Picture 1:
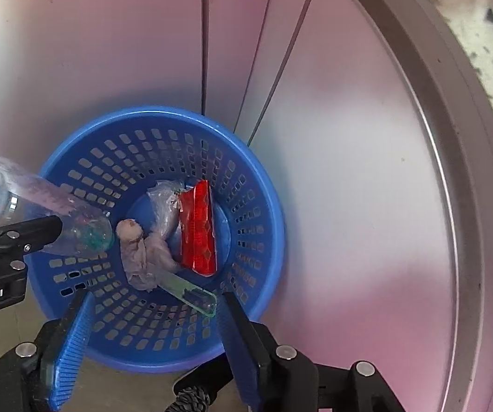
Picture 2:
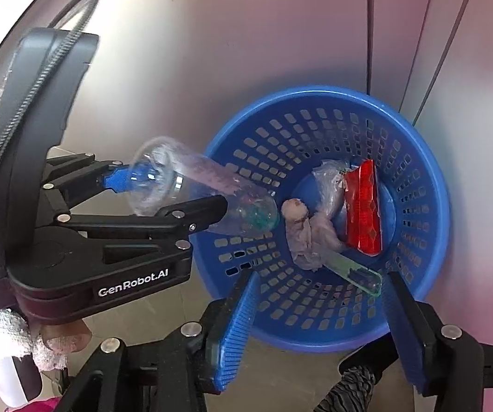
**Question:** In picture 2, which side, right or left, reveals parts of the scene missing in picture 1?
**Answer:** Left

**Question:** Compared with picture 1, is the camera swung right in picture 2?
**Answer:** No

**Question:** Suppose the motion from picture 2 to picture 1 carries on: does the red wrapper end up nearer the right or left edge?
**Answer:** Left

